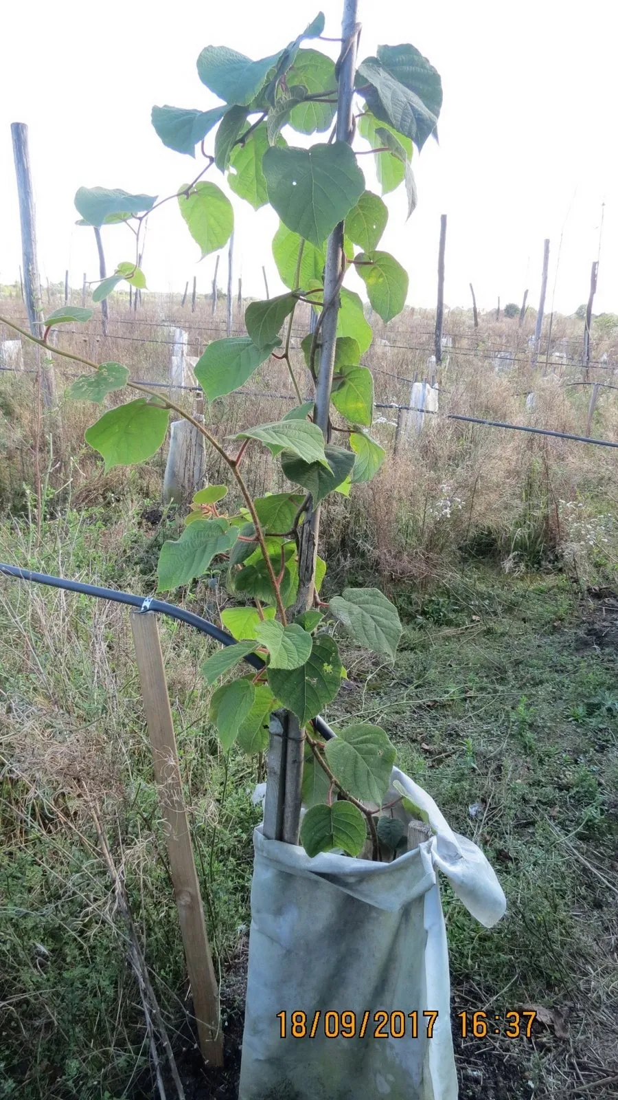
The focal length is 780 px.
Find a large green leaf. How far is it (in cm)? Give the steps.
Location: (312, 187)
Edges: (265, 176), (360, 196)
Size in the image = √((360 - 265)² + (196 - 176)²) = 97 px
Physical size ≈ 10.2 cm
Distance = focal length · physical size / size in the image = 780 · 10.2 / 97 = 82.0 cm
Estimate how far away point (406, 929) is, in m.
1.157
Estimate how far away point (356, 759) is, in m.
1.074
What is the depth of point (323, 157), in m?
0.832
